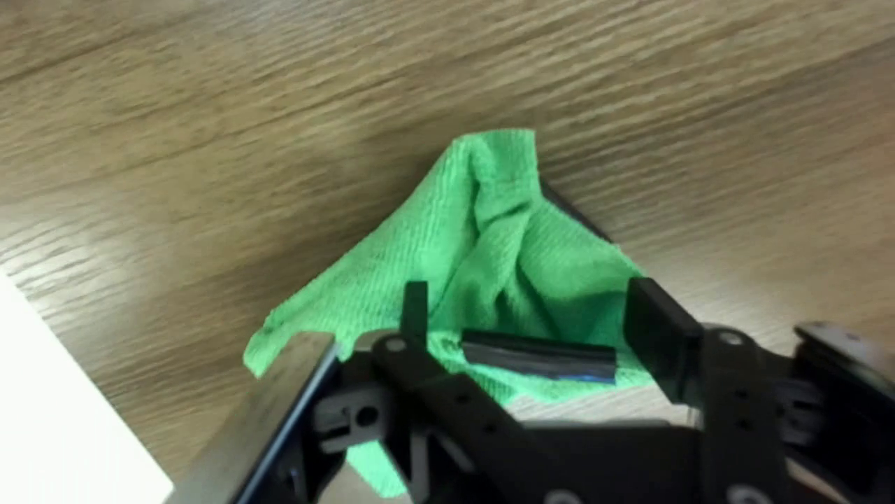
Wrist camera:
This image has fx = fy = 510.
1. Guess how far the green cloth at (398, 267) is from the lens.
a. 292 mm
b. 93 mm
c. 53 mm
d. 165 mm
d
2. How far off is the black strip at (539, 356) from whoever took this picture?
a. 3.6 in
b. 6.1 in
b
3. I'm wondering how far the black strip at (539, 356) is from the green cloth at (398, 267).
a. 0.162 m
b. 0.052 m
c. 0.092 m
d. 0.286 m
b
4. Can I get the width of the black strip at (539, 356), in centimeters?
1.1 cm
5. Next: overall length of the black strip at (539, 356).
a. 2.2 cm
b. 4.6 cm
b
